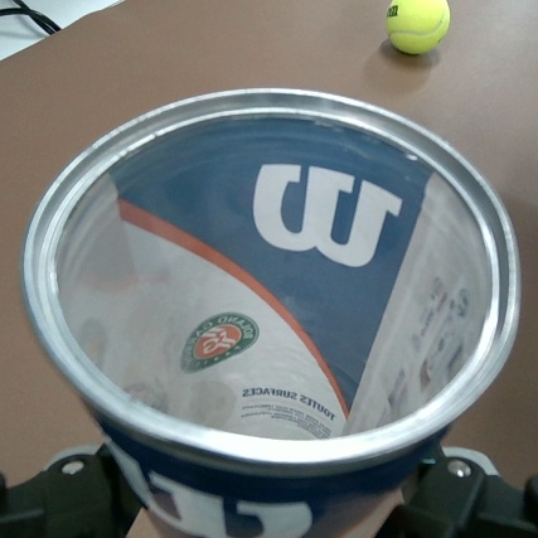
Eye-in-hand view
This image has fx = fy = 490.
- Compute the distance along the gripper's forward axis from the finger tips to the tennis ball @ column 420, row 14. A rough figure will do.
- Around 0.34 metres to go.
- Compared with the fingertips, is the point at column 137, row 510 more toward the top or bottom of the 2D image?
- The point at column 137, row 510 is closer to the bottom edge than the fingertips.
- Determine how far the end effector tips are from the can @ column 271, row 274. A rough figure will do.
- It measures 0.05 metres.
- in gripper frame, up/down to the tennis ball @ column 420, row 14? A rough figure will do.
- 0.26 metres up in the tool frame.
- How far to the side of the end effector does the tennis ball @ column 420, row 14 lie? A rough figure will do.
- 0.12 metres right, roughly.
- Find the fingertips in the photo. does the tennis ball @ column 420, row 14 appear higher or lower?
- In the photo, the tennis ball @ column 420, row 14 appears higher than the fingertips.
